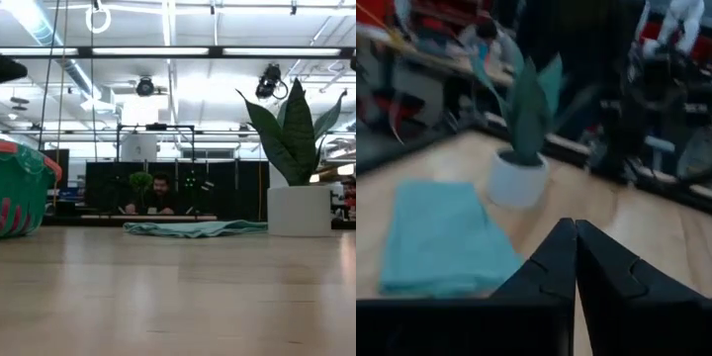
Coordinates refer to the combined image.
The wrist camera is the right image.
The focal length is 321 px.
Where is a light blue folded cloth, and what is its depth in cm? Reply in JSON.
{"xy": [440, 242], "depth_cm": 39.2}
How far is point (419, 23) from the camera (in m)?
2.374
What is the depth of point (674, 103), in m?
0.512
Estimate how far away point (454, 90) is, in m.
2.990
